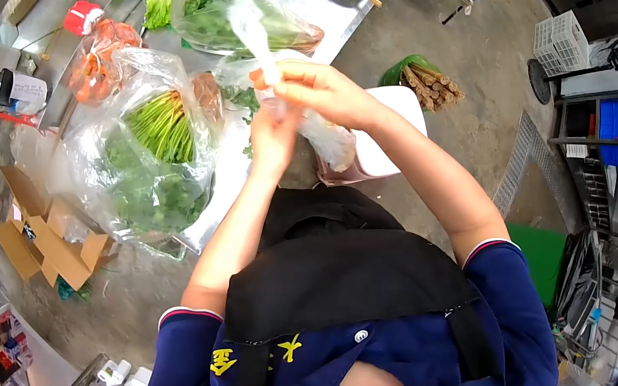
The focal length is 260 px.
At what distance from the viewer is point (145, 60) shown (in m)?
0.344

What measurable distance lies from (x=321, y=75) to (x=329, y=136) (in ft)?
0.647

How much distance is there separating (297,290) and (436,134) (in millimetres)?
1763

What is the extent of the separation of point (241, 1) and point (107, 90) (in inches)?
20.16

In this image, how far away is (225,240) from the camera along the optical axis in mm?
323

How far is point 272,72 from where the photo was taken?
0.245 meters

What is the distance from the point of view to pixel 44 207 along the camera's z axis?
0.913m

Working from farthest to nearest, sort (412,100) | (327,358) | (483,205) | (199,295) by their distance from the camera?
1. (412,100)
2. (199,295)
3. (483,205)
4. (327,358)

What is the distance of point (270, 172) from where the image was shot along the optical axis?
33.0 cm

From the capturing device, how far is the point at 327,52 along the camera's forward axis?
0.617m

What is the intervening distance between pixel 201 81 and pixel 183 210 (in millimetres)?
288

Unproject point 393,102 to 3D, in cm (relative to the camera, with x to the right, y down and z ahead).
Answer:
(31.0, -31.8, 86.5)

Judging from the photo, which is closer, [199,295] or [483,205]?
[483,205]

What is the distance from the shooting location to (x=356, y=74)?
4.416 feet

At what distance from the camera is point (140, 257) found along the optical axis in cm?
129.2

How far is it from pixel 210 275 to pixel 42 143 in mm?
775

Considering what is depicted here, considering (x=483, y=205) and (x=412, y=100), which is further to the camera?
(x=412, y=100)

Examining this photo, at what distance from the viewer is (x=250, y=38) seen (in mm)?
225

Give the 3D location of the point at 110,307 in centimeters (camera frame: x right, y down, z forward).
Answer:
(-139.5, 86.8, 133.9)

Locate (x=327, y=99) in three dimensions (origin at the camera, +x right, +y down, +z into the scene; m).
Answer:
(0.019, -0.091, 0.245)

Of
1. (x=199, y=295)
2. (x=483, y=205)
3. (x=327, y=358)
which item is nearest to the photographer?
(x=327, y=358)

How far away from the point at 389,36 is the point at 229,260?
1637 millimetres
